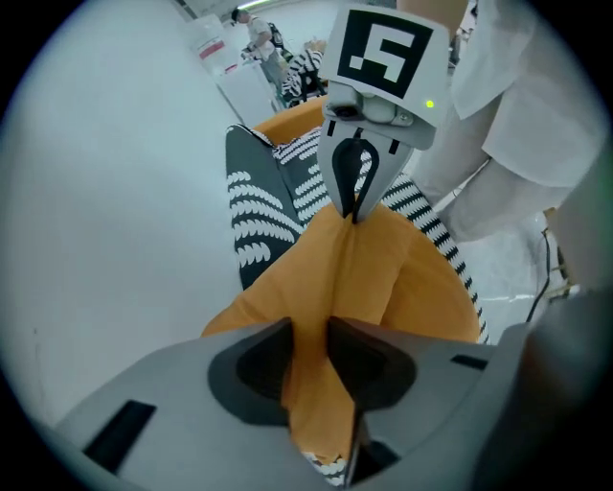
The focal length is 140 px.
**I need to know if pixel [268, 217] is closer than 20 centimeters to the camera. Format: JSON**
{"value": false}

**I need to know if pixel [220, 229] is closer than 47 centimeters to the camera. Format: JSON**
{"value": true}

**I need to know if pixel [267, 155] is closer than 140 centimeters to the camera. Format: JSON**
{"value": true}

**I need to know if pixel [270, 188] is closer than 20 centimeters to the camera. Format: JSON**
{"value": false}

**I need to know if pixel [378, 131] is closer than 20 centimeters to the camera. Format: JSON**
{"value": true}

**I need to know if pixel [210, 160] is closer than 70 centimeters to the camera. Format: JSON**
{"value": true}

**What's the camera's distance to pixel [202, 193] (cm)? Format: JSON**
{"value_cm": 27.8}

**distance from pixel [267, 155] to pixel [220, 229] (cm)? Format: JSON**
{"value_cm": 53.6}

